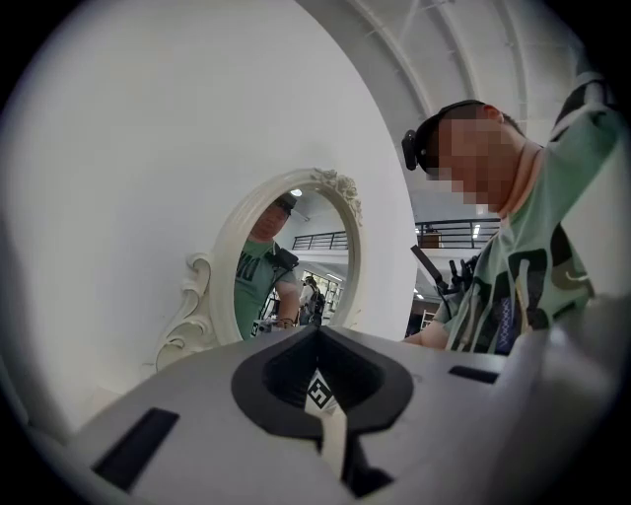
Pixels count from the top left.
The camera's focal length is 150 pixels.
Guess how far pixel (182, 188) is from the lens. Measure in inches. 8.7in.
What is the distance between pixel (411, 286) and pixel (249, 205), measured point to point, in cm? 173.1cm.
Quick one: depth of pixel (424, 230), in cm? 363.3cm.
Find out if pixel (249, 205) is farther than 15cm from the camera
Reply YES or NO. YES.
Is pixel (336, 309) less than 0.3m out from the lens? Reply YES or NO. NO.
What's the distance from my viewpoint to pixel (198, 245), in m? 0.247m.
